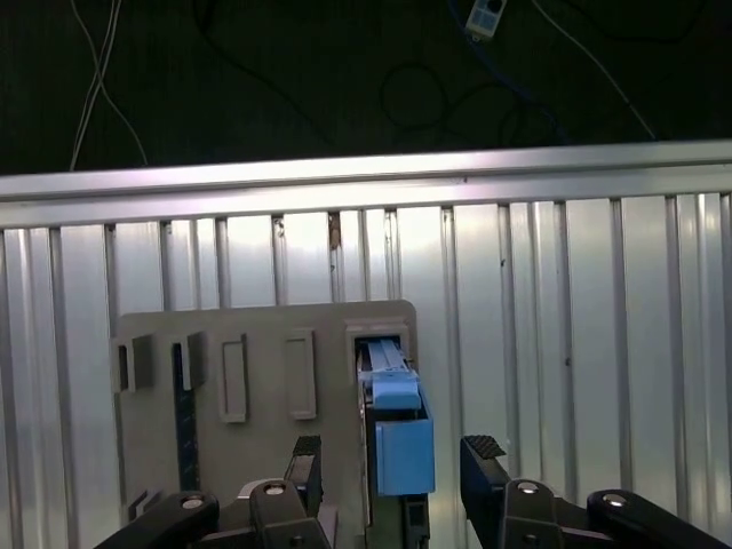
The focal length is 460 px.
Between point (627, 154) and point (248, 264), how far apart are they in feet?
0.902

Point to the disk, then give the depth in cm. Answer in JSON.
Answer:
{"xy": [396, 426], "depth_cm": 16.0}

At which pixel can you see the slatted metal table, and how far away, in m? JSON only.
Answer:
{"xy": [572, 343], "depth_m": 0.320}

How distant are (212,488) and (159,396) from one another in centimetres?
7.4

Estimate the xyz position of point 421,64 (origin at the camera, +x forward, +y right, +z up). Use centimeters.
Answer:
(113.8, 14.7, 54.1)

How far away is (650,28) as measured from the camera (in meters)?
1.138

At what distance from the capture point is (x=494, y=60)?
113.5 cm

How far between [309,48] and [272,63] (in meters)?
0.100

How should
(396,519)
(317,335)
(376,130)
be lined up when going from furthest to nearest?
(376,130)
(317,335)
(396,519)

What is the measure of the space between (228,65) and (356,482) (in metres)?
1.133

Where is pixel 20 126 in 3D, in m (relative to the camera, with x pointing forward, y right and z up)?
(1.151, -0.880, 0.393)

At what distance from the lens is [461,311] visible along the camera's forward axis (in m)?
0.319

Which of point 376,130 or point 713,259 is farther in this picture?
point 376,130

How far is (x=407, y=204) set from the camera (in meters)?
0.318

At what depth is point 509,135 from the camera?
114.5cm

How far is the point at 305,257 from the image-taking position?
0.319 meters

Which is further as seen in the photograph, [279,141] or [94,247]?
[279,141]

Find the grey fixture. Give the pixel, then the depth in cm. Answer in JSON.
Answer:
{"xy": [251, 332], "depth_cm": 31.1}

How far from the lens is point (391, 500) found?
0.539 feet

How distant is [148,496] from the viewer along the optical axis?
0.303m
